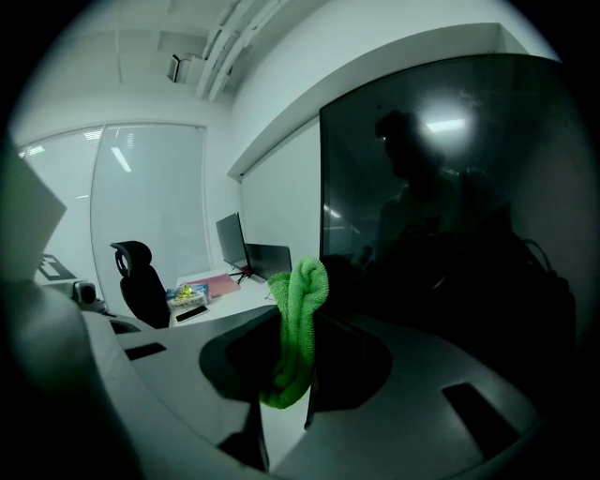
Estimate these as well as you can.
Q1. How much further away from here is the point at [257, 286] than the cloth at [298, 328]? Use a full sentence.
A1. The point at [257, 286] is farther from the camera than the cloth at [298, 328] by 75.8cm.

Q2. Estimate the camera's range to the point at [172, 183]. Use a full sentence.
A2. The point at [172, 183] has a depth from the camera of 104.5cm.

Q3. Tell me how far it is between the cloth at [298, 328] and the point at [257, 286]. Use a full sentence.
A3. The estimated distance from the point at [257, 286] to the cloth at [298, 328] is 84.2cm.

